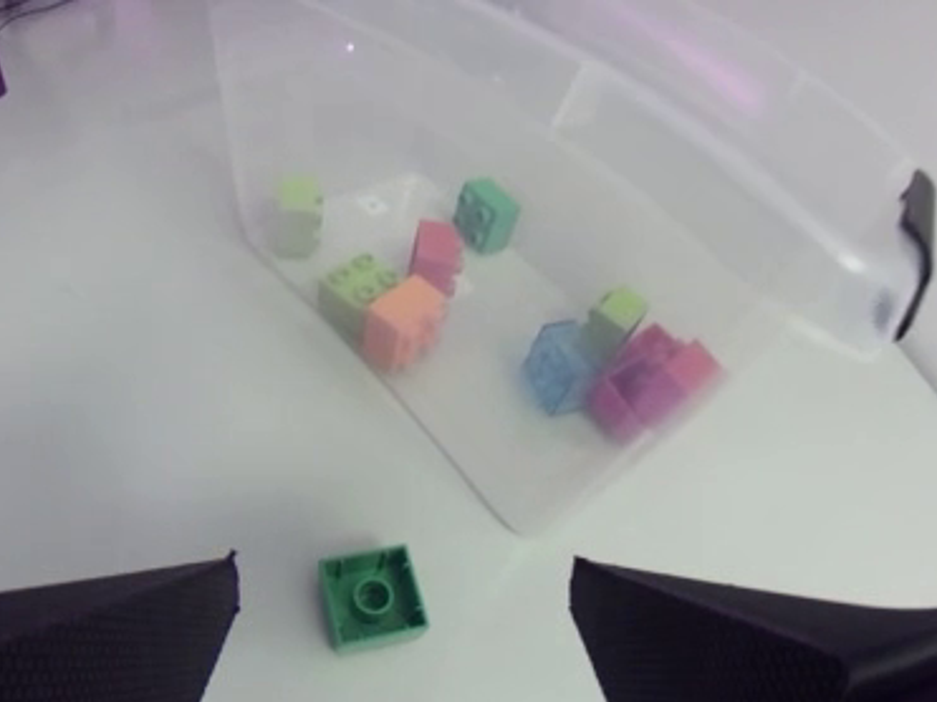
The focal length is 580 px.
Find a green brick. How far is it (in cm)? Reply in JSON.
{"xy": [370, 582], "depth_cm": 19.1}
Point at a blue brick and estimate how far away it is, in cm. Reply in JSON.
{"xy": [561, 369], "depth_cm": 15.6}
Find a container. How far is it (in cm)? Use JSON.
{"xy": [673, 185], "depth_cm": 8.5}
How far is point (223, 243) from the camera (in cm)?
29.9
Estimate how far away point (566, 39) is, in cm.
24.1
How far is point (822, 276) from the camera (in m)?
0.07
